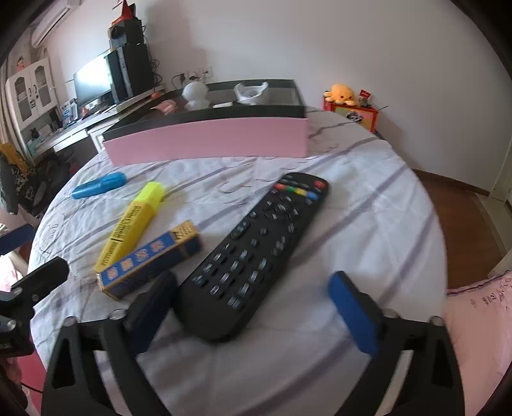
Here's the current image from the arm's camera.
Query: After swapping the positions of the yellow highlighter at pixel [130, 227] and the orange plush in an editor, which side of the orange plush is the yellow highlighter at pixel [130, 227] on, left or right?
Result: Right
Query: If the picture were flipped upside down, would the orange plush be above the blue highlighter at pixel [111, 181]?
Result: No
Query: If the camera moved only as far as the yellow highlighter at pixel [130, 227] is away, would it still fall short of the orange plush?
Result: Yes
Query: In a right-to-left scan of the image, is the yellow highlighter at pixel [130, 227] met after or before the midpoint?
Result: After
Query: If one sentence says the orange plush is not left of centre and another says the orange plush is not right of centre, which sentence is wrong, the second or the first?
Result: The second
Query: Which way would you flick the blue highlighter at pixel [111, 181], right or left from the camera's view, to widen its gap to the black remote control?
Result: Left
